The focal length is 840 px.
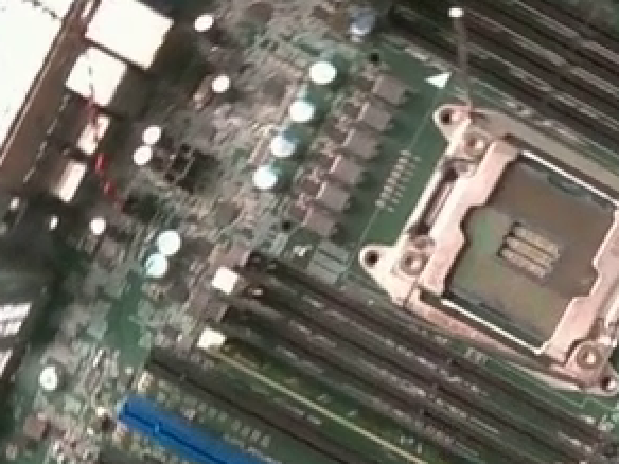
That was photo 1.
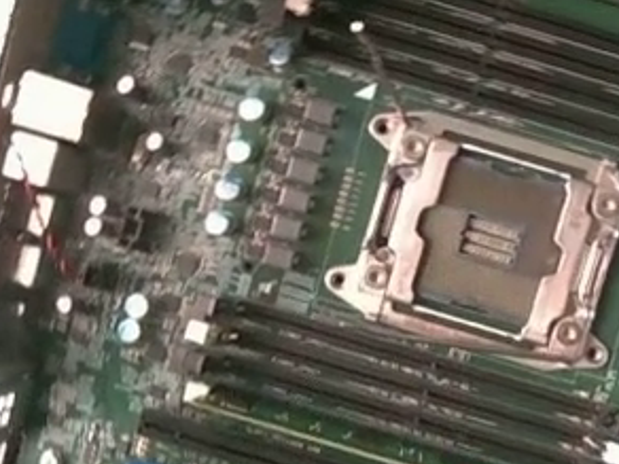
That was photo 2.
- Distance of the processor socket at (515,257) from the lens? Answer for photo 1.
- It's 28.7 cm away.
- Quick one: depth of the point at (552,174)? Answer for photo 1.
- 28.6 cm from the camera.
